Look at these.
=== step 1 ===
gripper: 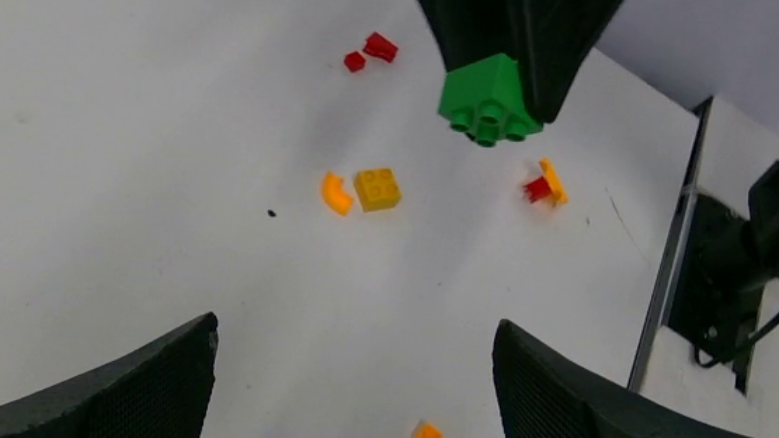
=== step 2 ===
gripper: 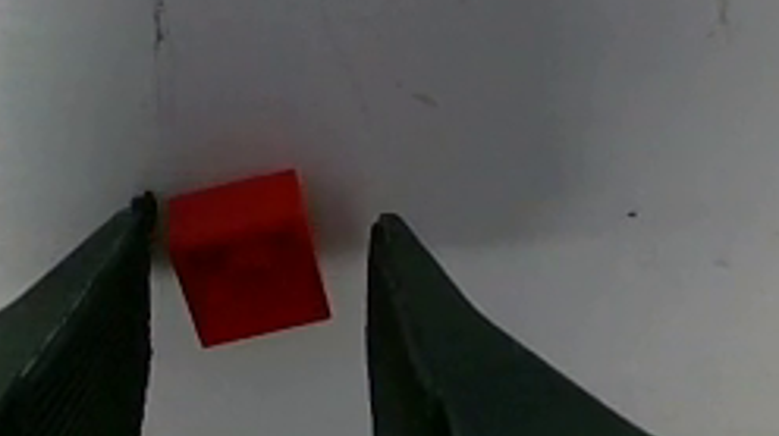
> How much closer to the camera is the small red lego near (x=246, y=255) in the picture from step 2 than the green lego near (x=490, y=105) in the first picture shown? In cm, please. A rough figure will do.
7
